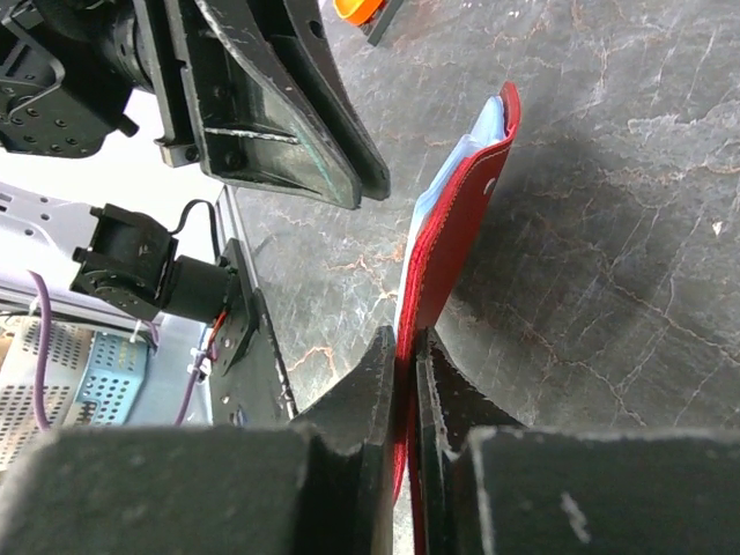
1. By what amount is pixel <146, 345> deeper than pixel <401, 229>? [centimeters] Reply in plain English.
Depth difference is 55.9 cm.
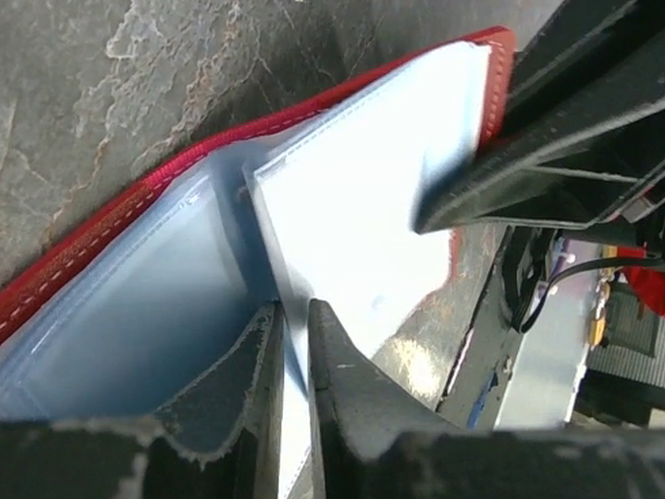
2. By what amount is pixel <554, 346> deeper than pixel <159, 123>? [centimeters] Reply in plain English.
Depth difference is 49.3 cm.
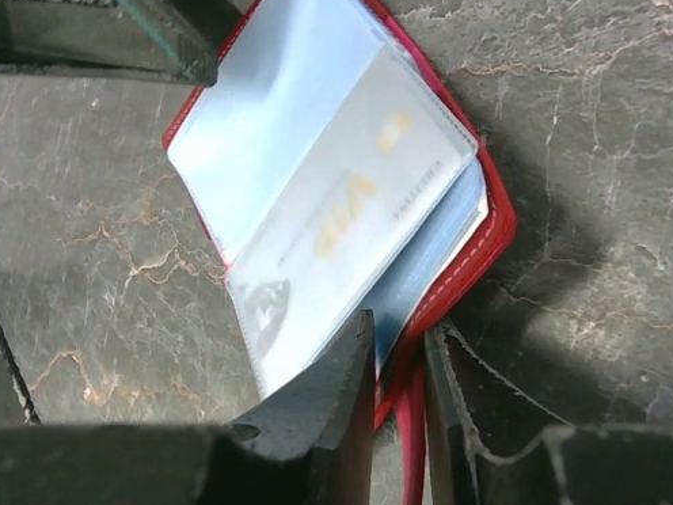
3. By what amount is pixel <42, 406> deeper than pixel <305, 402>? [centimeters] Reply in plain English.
Depth difference is 24.6 cm.
